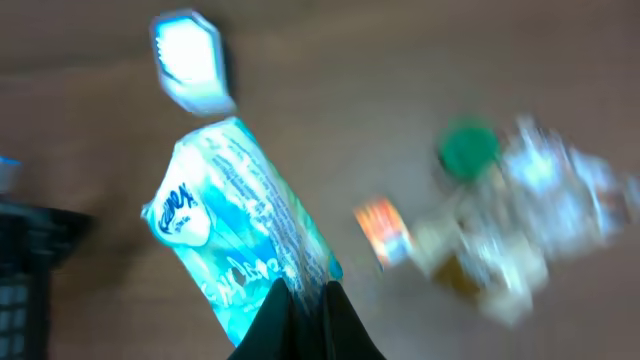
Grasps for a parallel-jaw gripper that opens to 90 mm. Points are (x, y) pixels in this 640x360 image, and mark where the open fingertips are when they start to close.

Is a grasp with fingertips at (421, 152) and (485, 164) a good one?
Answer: No

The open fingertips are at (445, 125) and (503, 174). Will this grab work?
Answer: Yes

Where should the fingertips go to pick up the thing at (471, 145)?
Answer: [[436, 137], [495, 177]]

